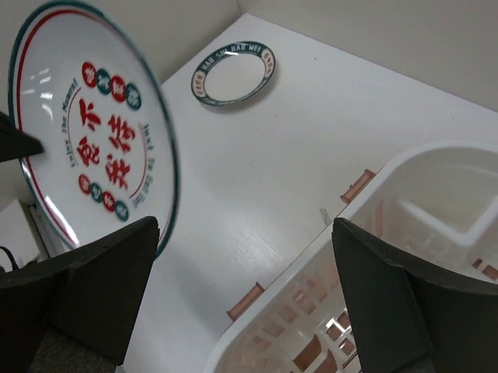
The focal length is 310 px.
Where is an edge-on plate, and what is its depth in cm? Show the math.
Pixel: (254, 48)
Opposite edges: (193, 94), (273, 54)
Apparent size = √((273 - 193)² + (94 - 54)²) = 89 px
Physical size ≈ 20.0 cm
Distance = focal length × physical size / apparent size = 310 × 20.0 / 89 = 69.7 cm
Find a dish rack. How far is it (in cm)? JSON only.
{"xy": [429, 203], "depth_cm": 35.4}
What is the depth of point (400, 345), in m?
0.08
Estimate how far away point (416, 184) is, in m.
0.34
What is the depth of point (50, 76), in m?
0.23
